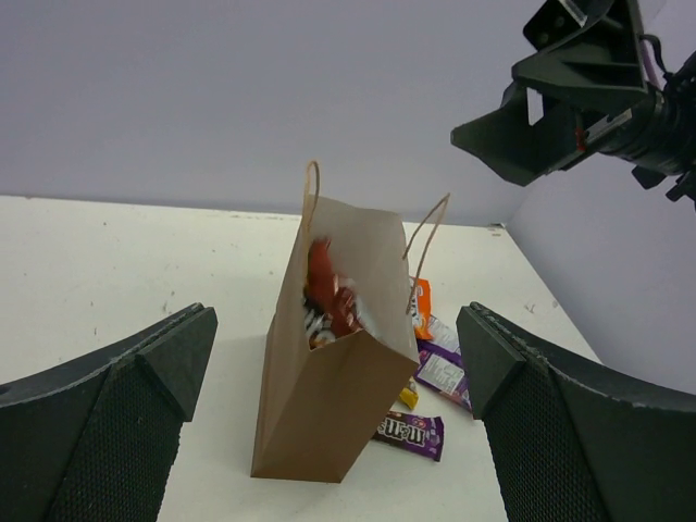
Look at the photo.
Question: Range to the bag at 327,396 (metres)?
Answer: 0.392

Question: If I wanted my jaws lined up with the bag at 327,396, how far would I slide sideways (metres)?
Answer: 0.016 left

